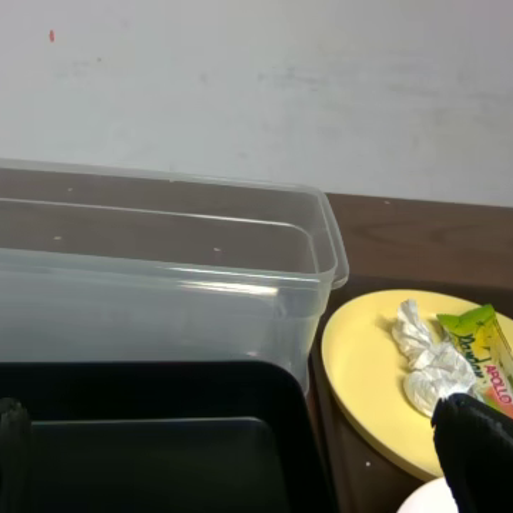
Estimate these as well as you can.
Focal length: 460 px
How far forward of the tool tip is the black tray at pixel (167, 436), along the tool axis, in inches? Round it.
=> 5 inches
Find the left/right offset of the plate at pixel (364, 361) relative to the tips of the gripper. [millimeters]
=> right by 99 millimeters
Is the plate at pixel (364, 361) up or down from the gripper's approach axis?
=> down
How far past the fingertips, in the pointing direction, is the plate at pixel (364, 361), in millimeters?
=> 201 millimeters
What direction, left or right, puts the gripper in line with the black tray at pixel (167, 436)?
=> left
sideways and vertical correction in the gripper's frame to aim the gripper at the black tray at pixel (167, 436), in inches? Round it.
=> left by 1 inch; down by 6 inches
